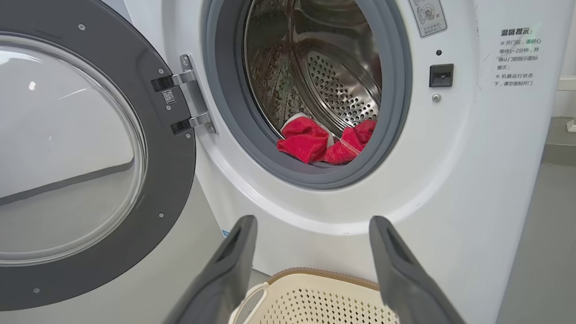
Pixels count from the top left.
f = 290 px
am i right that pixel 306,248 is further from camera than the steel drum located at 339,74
No
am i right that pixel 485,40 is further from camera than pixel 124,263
No
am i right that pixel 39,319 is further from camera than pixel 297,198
Yes
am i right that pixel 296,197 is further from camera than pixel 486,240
Yes
